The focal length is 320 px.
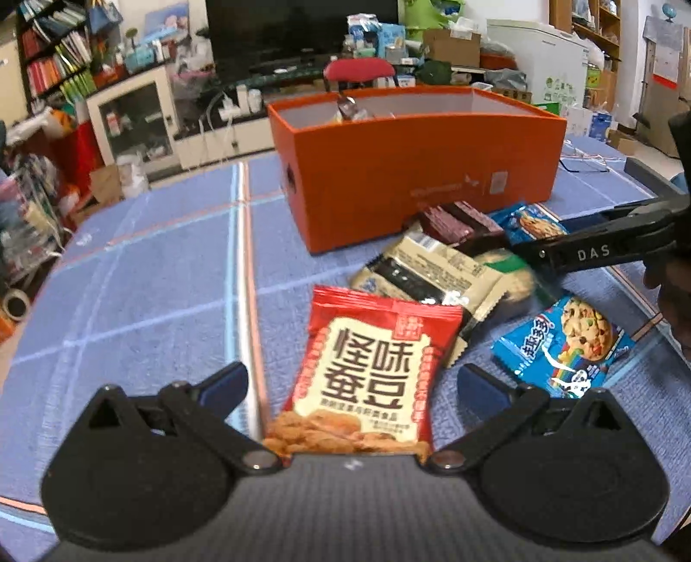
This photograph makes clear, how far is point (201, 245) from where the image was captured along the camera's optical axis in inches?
11.51

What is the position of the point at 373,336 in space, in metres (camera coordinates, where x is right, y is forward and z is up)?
(0.009, 0.167, -0.025)

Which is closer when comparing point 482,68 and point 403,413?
point 403,413

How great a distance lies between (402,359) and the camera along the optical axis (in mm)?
156

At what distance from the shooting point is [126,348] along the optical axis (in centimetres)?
19.9

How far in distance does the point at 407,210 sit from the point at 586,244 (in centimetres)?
14.9

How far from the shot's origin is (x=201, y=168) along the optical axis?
52.64 inches

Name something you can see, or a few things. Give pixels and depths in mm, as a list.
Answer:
- red bean-snack packet (371,376): 150 mm
- blue checked worktop (151,276): 261 mm

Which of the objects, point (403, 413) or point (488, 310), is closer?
point (403, 413)

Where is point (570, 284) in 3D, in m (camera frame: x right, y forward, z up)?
(0.176, 0.223, 0.003)

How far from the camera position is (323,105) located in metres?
0.332

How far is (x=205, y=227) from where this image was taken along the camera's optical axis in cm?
31.7

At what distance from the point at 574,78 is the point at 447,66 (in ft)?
3.420

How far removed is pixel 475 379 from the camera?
0.118 meters

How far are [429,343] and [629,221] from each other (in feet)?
0.476

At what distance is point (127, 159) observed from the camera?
1127 mm

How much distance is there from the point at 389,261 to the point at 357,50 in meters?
1.533

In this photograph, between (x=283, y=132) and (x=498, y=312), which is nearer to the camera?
(x=498, y=312)
